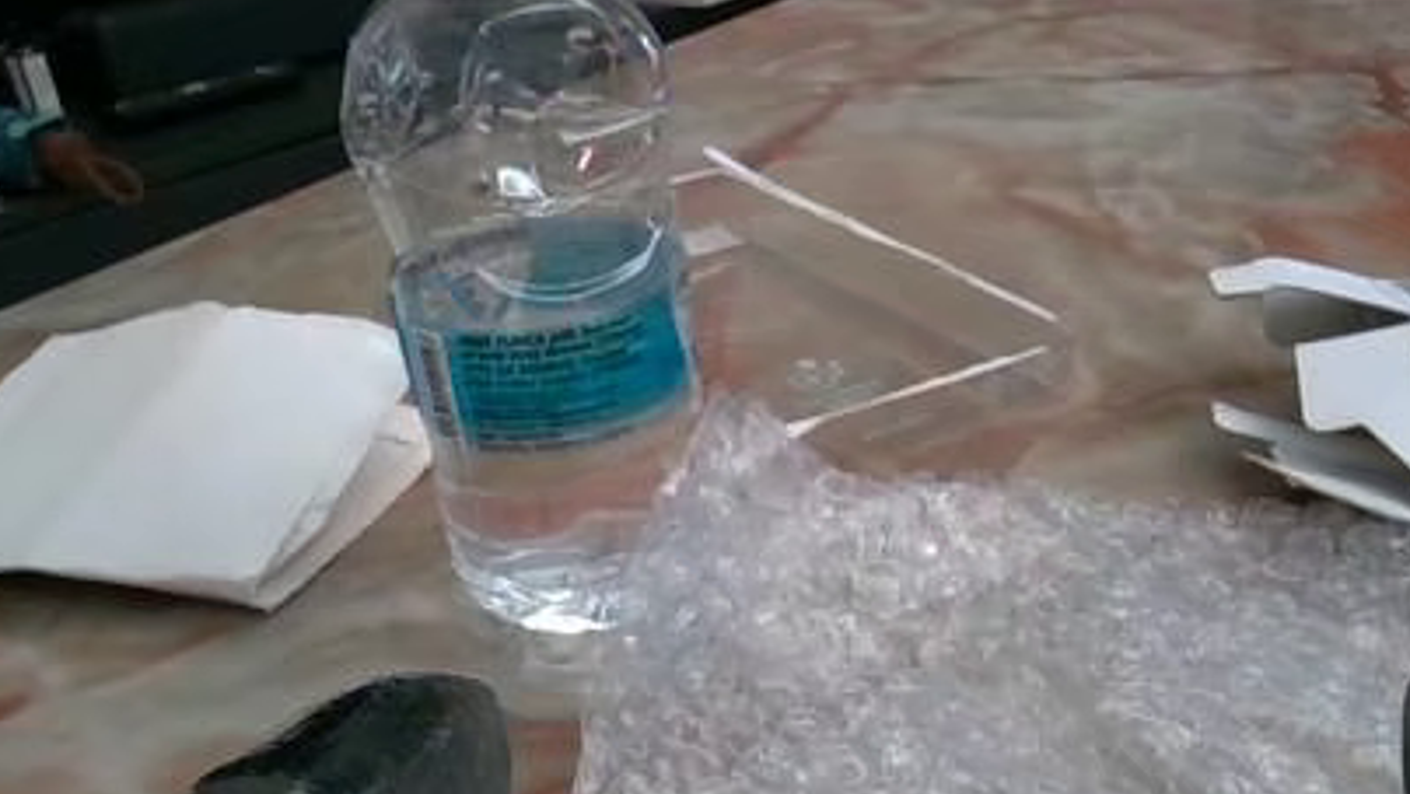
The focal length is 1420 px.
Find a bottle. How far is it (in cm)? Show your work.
Location: (505, 75)
Endpoints: (385, 229), (674, 200)
Size in pixels = √((674 - 385)² + (229 - 200)²) = 290 px
Real size ≈ 4.8 cm
Depth = focal length × real size / size in pixels = 1420 × 4.8 / 290 = 23.5 cm
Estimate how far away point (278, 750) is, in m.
0.079
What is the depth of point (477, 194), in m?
0.225
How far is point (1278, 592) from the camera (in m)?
0.240
